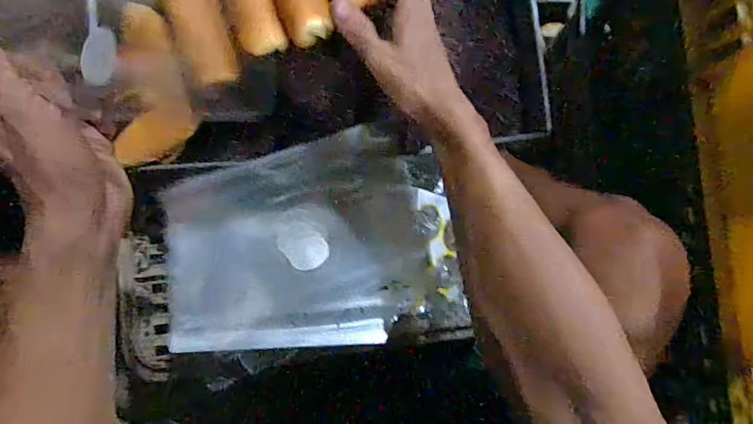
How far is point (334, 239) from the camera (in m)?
0.452
